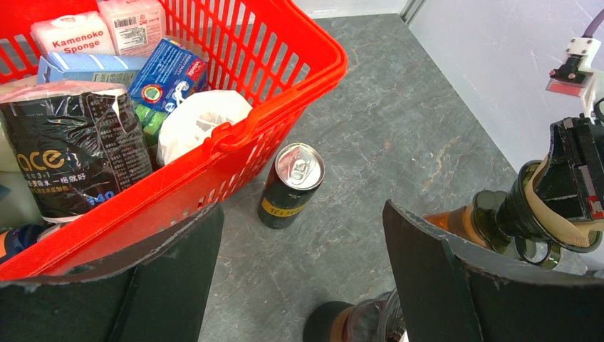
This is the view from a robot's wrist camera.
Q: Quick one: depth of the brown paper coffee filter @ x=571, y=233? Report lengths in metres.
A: The camera is 0.295 m from the brown paper coffee filter @ x=571, y=233.
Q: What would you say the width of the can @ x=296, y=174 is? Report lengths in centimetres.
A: 5.1 cm or so.
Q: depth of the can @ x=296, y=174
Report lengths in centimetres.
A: Close to 31.8 cm.
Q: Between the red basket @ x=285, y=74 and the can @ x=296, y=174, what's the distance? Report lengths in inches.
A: Approximately 4.4 in.
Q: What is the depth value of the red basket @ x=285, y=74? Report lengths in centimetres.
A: I'd estimate 33.5 cm.
